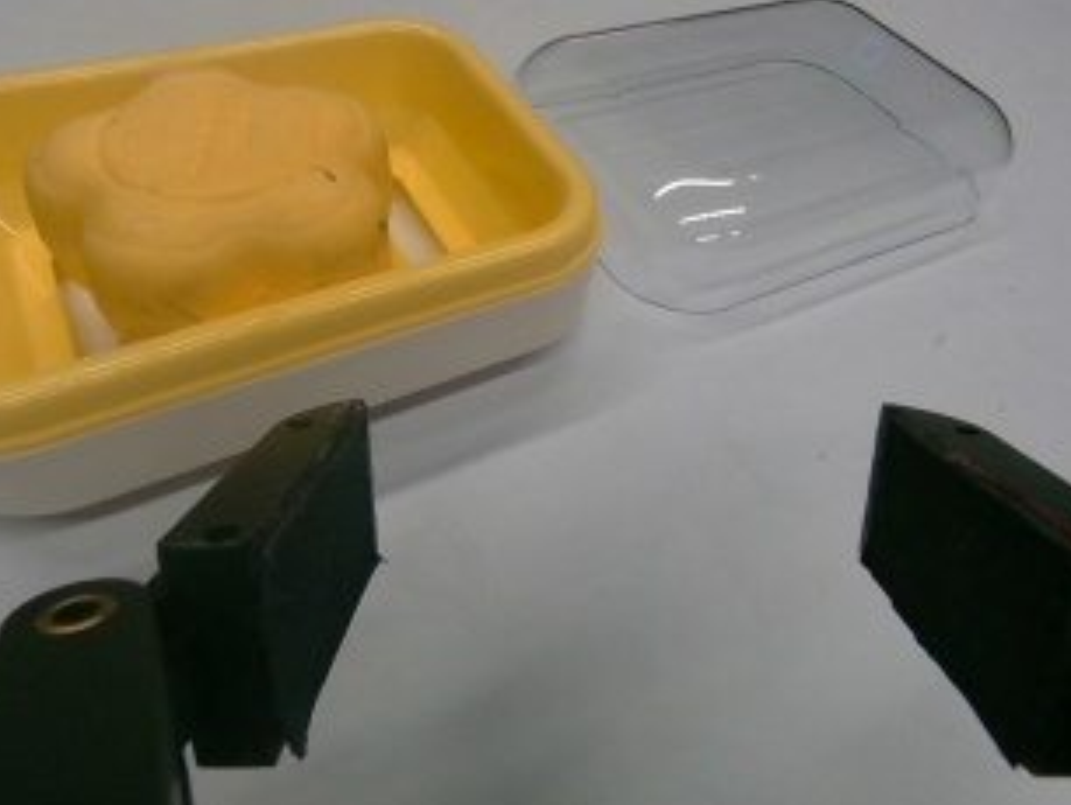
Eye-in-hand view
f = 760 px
The orange flower-shaped soap doesn't move, so does the lid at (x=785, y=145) have to travel farther from the camera or closer to the camera to get to it? -> Closer
Which direction, right or left, gets the lid over to the orange flower-shaped soap? -> Left
Is the orange flower-shaped soap narrow enough for gripper fingers that max out at 6 in? (Y/N) -> Y
